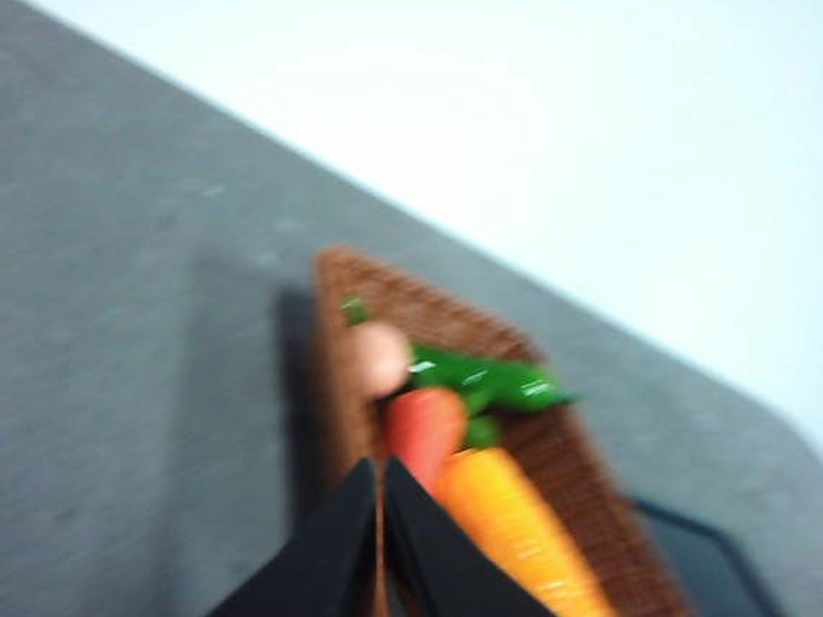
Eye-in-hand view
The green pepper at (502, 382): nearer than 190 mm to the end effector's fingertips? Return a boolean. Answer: False
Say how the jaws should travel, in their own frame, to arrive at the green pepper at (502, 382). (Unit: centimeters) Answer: Right 8.0 cm / down 12.1 cm / forward 28.7 cm.
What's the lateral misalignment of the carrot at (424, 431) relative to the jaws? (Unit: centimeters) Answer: Right 2.3 cm.
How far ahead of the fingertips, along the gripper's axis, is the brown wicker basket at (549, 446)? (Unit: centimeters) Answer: 26.6 cm.
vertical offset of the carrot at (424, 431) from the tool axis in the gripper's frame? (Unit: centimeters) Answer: Down 10.9 cm.
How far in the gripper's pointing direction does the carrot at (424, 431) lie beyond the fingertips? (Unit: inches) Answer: 7.9 in.
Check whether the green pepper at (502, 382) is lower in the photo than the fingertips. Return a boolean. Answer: False.
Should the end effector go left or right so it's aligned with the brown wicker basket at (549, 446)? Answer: Right.
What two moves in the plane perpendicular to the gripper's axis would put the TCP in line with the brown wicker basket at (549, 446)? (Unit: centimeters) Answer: Right 11.0 cm / down 15.7 cm.
